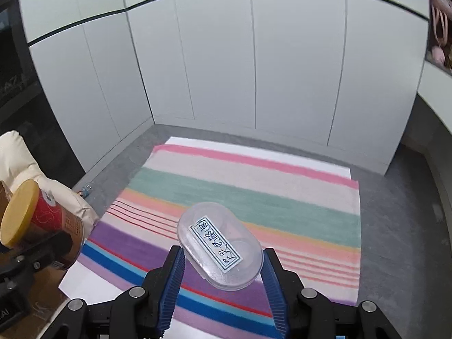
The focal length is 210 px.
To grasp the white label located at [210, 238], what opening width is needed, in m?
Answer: 0.012 metres
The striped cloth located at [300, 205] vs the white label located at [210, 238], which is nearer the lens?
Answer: the white label
